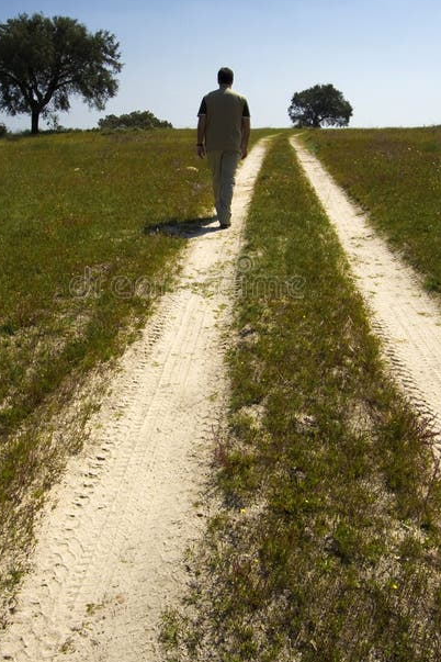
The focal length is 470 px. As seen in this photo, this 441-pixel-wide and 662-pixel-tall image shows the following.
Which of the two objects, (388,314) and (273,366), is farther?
(388,314)

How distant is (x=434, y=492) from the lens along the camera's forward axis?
4.46 m

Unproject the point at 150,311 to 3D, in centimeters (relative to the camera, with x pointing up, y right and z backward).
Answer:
(36, -117, -776)

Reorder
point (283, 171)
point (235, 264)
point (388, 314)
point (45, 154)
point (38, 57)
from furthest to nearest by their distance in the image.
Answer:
point (38, 57) → point (45, 154) → point (283, 171) → point (235, 264) → point (388, 314)

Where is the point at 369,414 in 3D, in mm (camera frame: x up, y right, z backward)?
(-887, 1632, -5420)

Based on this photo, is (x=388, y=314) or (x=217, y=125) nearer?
(x=388, y=314)

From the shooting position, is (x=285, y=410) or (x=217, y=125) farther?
(x=217, y=125)

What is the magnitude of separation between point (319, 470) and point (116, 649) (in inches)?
87.2

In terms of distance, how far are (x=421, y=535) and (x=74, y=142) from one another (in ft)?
132

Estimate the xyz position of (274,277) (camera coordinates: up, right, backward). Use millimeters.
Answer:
(1052, 1016, -8827)

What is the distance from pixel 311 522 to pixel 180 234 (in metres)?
8.85

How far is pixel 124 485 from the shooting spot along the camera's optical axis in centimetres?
451

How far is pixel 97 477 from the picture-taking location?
15.1 ft

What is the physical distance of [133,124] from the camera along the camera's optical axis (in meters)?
58.6

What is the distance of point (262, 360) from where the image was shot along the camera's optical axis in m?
6.28

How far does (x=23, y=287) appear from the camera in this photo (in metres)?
8.60

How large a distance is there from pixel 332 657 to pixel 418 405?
3.13 metres

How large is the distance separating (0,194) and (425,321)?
16109 mm

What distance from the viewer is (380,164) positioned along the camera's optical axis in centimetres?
2197

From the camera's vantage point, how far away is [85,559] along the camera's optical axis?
12.7 ft

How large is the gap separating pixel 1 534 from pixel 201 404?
7.89 ft

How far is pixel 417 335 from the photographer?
7.20m

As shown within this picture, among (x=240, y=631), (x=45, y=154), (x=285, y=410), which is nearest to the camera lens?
(x=240, y=631)
